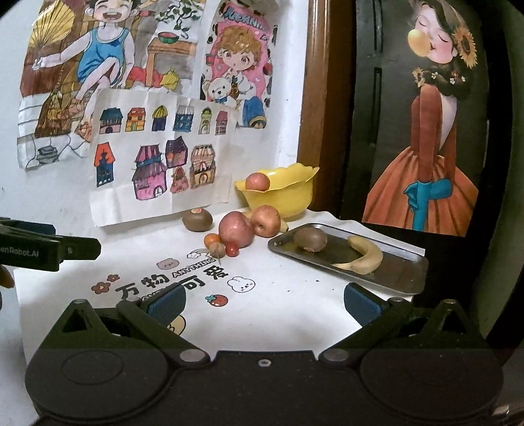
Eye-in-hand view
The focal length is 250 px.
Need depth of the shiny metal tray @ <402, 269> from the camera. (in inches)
16.2 in from the camera.
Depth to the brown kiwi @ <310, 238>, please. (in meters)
It's about 0.463 m away.
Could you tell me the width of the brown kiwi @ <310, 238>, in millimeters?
Probably around 67 mm.
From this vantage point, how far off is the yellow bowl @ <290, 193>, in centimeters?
Its depth is about 55.7 cm.
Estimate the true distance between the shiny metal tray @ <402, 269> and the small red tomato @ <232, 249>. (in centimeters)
I get 32.7 cm.
